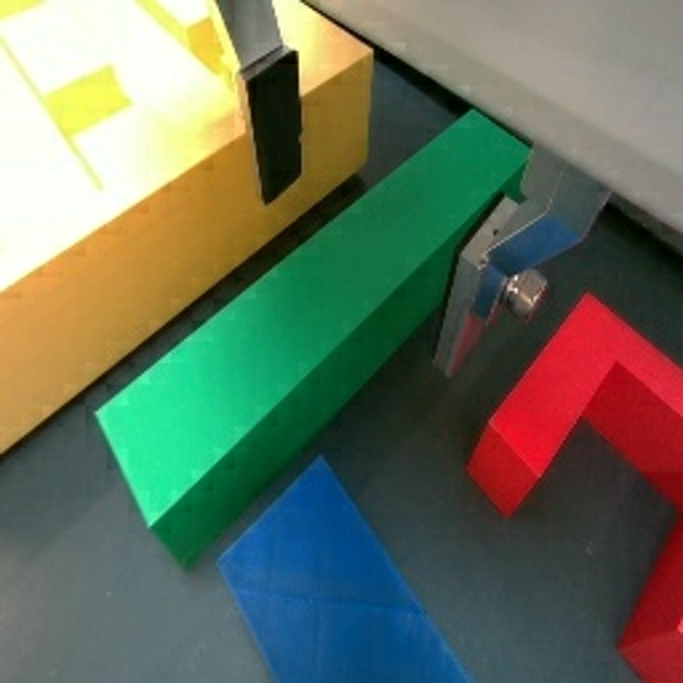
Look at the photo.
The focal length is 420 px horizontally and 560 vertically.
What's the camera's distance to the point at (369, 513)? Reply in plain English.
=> The depth is 15.5cm.
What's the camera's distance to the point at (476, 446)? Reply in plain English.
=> 16.8cm, roughly.
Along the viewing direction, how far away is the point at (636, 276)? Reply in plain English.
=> Roughly 21.1cm.
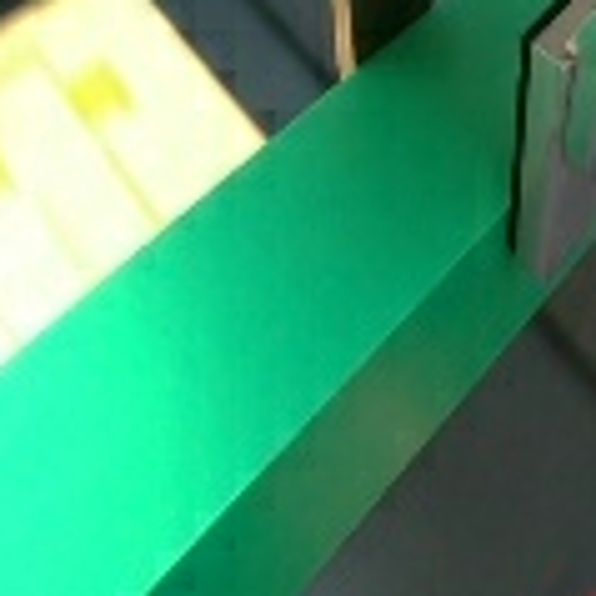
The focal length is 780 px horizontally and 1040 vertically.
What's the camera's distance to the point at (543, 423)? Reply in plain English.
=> The depth is 37.2cm.
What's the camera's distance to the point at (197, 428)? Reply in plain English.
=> 12.4cm, roughly.
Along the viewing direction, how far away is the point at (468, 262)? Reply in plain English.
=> Roughly 14.0cm.
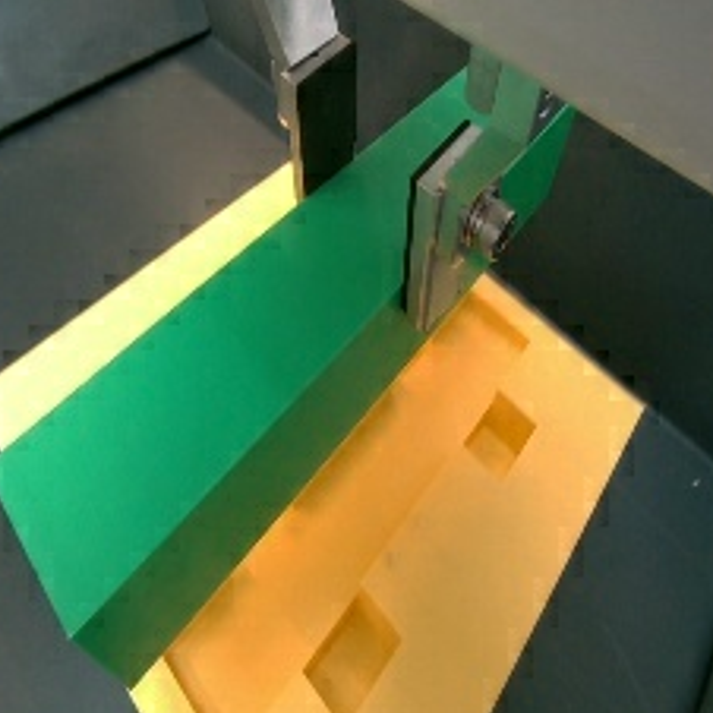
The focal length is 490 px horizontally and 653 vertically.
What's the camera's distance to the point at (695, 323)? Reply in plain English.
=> The depth is 28.3cm.
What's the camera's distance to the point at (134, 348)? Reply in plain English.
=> 11.7cm, roughly.
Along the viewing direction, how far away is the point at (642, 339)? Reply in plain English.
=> Roughly 30.6cm.
